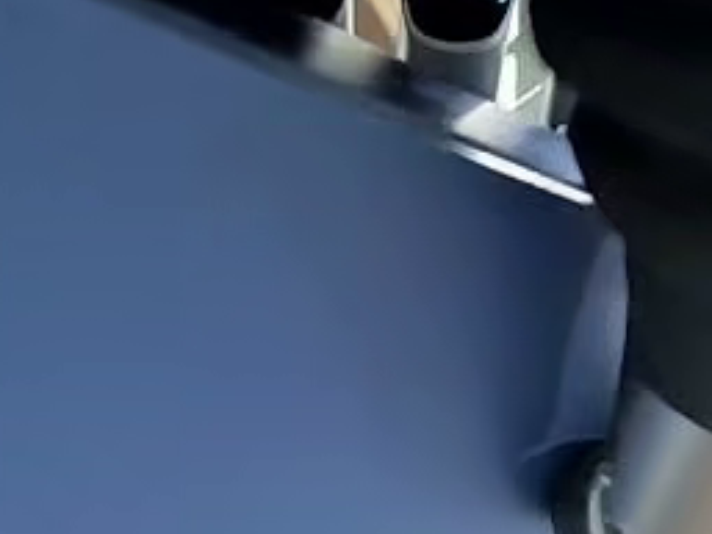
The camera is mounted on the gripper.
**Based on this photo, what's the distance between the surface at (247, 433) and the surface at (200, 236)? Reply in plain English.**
That's roughly 0.9 inches.

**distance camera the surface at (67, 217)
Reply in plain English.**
The surface at (67, 217) sits about 2.5 inches away.

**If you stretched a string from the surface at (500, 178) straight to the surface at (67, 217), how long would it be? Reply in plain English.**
It comes to 1.5 inches.

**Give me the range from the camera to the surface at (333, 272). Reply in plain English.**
Its depth is about 3.1 inches.

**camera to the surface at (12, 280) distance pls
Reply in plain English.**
The depth is 2.6 inches.

